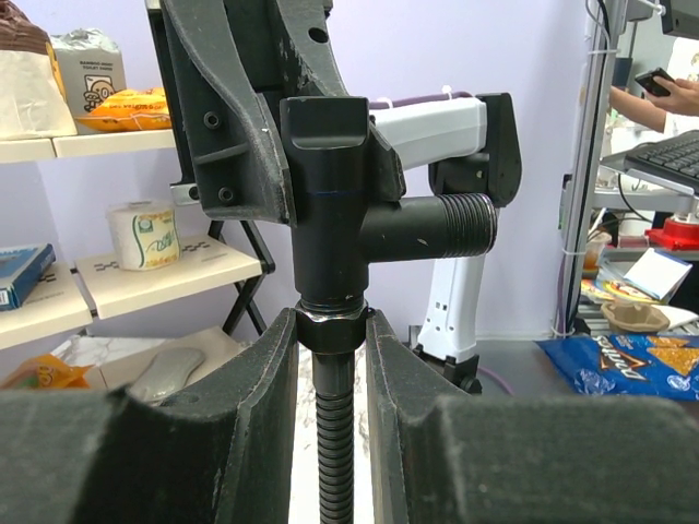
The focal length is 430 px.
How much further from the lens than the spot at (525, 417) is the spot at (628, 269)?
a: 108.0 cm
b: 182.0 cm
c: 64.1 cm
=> a
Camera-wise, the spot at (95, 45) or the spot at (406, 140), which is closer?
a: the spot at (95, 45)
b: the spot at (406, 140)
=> b
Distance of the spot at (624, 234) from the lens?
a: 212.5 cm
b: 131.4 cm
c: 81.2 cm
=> b
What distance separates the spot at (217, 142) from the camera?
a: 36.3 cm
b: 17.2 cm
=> b
